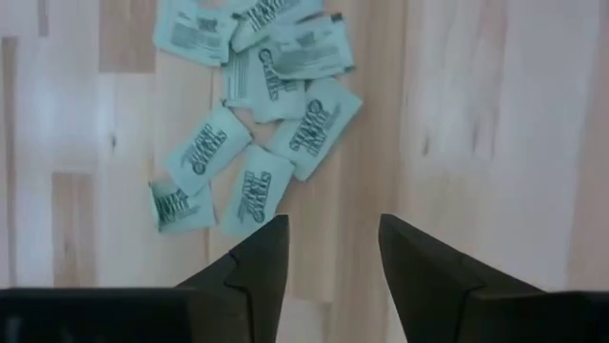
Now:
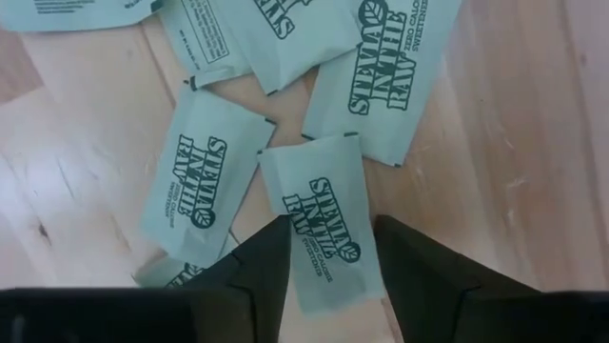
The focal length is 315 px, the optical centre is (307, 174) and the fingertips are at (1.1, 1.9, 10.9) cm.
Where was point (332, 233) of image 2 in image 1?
[257, 201]
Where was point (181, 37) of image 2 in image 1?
[228, 80]
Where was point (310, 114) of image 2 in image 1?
[272, 140]
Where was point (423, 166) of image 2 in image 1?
[314, 187]
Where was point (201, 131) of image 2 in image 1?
[217, 126]
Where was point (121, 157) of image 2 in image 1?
[173, 122]
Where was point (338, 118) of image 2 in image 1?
[283, 147]
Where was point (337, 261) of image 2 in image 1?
[250, 217]
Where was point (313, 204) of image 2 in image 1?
[257, 183]
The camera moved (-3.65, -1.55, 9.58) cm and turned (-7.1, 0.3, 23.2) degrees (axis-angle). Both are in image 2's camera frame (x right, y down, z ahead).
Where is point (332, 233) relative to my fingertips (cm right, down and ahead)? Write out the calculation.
Same point in image 1: (257, 201)
Lens distortion: small
With the camera's turn undone = (257, 201) rotated by (7.1, -0.3, -23.2) degrees = (263, 181)
Parallax in x = 263 - 332 = -69 px
Pixels from centre = 263 - 307 = -44 px
Depth = (focal length * move right - pixels from centre * move ahead) / parallax = (315 * (-3.65) - (-44) * 9.58) / (-69) = (-1149.75 - (-421.52)) / (-69) = -728.23 / (-69) = 10.6 cm
Right of the camera = (x - centre x) * depth / focal length = (332 - 307) * 10.6 / 315 = 0.8 cm
Down from the camera = (y - centre y) * depth / focal length = (233 - 174) * 10.6 / 315 = 2.0 cm
From the fingertips = (right, down, depth) - fingertips = (0.8, 2.0, 10.6) - (1.1, 1.9, 10.9) = (-0.3, 0.1, -0.3) cm
Between the fingers? yes
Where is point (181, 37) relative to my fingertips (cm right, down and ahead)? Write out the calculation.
Same point in image 1: (228, 80)
Lens distortion: small
With the camera's turn undone = (228, 80) rotated by (7.1, -0.3, -23.2) degrees = (183, 78)
Parallax in y = 78 - 37 = 41 px
Pixels from centre = 78 - 174 = -96 px
Depth = (focal length * move down - pixels from centre * move ahead) / parallax = (315 * (-1.55) - (-96) * 9.58) / 41 = (-488.25 - (-919.68)) / 41 = 431.43 / 41 = 10.5 cm
Right of the camera = (x - centre x) * depth / focal length = (181 - 307) * 10.5 / 315 = -4.2 cm
Down from the camera = (y - centre y) * depth / focal length = (37 - 174) * 10.5 / 315 = -4.6 cm
From the fingertips = (right, down, depth) - fingertips = (-4.2, -4.6, 10.5) - (1.1, 1.9, 10.9) = (-5.3, -6.5, -0.4) cm
Between the fingers? no
